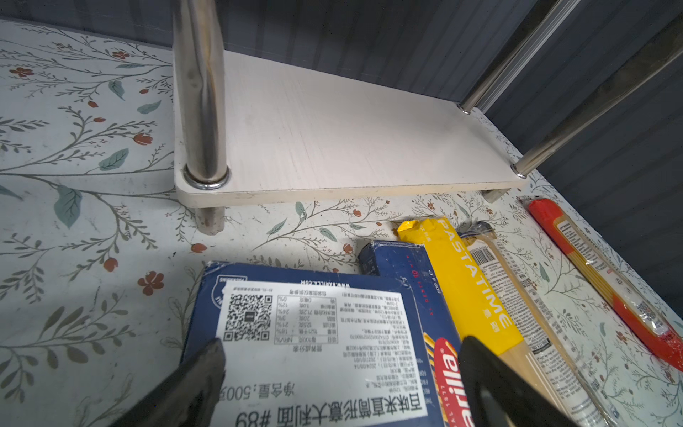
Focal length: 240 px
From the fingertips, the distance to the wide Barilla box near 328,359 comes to 4 cm.
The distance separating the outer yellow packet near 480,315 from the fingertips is 22 cm.
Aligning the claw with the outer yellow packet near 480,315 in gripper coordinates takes 15 cm to the right and 11 cm down.
